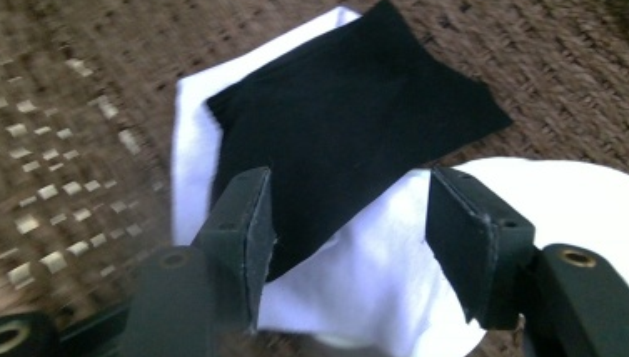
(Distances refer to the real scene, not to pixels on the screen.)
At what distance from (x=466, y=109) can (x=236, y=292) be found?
15.1 centimetres

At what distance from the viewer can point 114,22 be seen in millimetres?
198

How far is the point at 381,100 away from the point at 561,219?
4.28 inches

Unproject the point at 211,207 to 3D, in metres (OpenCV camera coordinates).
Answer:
(-0.048, 0.013, 0.168)

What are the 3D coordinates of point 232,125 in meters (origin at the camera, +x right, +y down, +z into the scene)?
(-0.039, -0.025, 0.173)

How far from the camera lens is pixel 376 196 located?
0.164 meters

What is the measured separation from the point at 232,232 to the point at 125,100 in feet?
0.546

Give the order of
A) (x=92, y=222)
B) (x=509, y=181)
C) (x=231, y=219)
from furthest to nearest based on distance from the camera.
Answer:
1. (x=509, y=181)
2. (x=92, y=222)
3. (x=231, y=219)

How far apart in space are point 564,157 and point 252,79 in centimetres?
16.4

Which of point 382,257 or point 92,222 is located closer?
point 92,222

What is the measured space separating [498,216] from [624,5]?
0.602ft

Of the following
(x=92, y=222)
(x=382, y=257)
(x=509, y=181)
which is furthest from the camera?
(x=509, y=181)

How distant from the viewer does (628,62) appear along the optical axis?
0.587ft

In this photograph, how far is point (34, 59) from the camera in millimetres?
167

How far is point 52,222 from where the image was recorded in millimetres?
116

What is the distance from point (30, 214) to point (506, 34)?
216 millimetres

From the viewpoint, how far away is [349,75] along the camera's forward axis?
0.178 meters

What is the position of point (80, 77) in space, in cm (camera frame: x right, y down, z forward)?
(-12.7, -5.5, 19.6)

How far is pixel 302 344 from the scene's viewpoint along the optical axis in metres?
0.183

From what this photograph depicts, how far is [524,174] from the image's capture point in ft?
0.596

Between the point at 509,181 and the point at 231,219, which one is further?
the point at 509,181

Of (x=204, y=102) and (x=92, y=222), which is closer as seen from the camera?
(x=92, y=222)

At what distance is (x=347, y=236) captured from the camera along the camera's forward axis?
0.162 m
